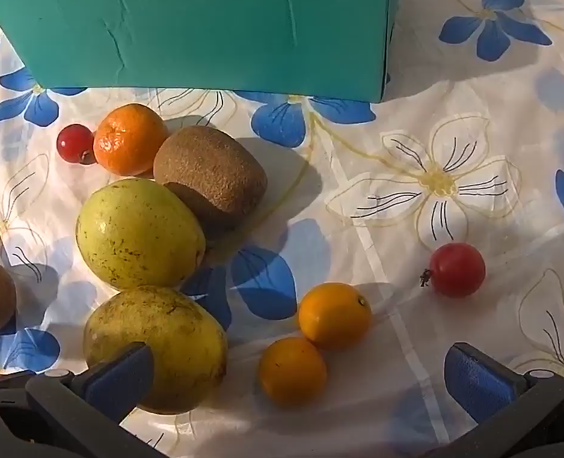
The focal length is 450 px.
From where this photo was taken, how far away is the spot at pixel (74, 198) in centimeters?

About 27.4cm from the camera.

From where this photo was taken, how far away is the spot at pixel (8, 273) in centimeters?

About 25.5cm from the camera.

From where this photo was taken, how far away is the spot at pixel (142, 428) in centimeters?

About 20.3cm from the camera.

From where this photo was taken, how far away is the spot at pixel (409, 121) in centimeters?

About 27.0cm from the camera.

From where this photo was taken, how far away is the spot at pixel (397, 428) in centimeters?

About 18.9cm from the camera.

From where this photo was taken, how far away is the spot at pixel (386, 357) in centimeters?

About 20.8cm from the camera.

